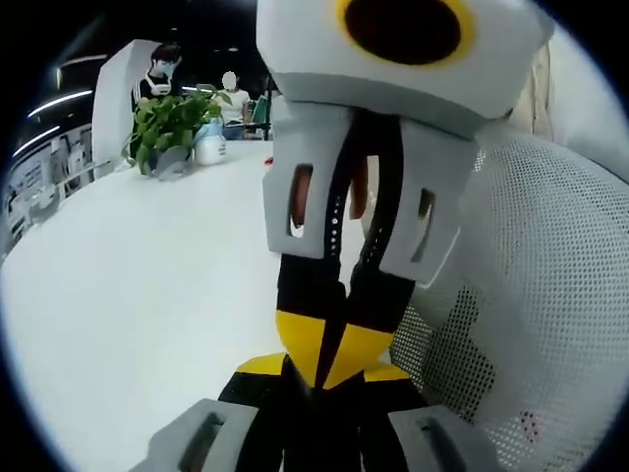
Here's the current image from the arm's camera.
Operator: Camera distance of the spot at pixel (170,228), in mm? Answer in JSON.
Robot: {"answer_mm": 252}
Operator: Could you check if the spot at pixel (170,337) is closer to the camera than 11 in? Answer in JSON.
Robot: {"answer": true}
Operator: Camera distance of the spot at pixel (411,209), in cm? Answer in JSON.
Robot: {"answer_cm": 7}
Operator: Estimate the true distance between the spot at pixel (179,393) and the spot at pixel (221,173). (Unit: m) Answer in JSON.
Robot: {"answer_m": 0.53}
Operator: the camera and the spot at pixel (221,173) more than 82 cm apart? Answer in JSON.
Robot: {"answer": false}
